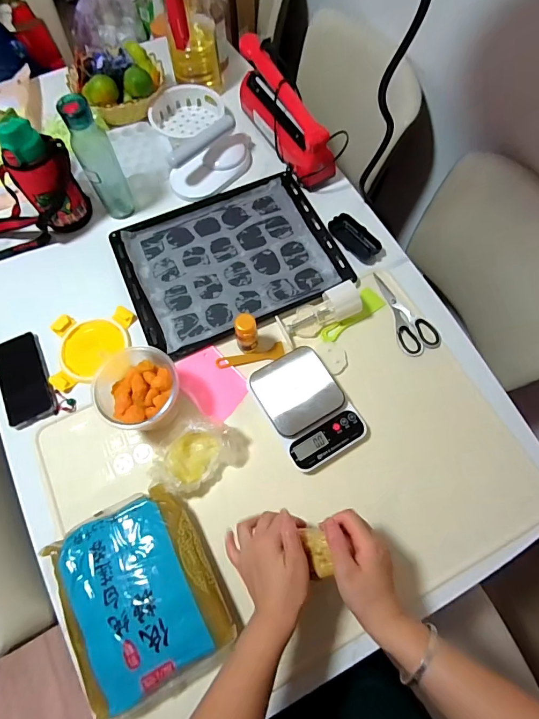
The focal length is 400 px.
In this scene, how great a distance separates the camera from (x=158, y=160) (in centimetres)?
86.1

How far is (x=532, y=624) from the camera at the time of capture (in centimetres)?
117.2

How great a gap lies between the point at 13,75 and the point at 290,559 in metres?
1.228

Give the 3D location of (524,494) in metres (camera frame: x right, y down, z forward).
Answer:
(0.387, 0.205, 0.612)

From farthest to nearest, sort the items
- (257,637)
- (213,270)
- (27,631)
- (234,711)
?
(213,270) → (27,631) → (257,637) → (234,711)

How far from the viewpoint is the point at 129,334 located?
0.707m

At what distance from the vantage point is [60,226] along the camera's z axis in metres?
0.783

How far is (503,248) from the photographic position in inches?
31.80

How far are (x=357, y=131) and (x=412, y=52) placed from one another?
17.9 centimetres

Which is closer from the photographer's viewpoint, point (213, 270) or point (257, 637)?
point (257, 637)

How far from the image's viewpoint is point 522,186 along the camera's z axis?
2.451 ft

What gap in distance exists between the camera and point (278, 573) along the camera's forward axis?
453 millimetres

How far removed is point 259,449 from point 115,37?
1465 millimetres

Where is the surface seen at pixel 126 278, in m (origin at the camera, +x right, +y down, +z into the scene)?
(-0.266, -0.151, 0.739)

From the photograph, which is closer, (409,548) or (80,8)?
(409,548)

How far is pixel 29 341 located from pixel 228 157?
1.767ft

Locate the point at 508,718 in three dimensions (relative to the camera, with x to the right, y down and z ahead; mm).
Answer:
(206, 309, 350)

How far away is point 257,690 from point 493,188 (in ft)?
2.917

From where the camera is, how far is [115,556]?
537mm

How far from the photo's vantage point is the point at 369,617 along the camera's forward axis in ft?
1.397

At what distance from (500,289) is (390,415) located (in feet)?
1.343

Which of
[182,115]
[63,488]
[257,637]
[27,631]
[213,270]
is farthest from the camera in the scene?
[182,115]
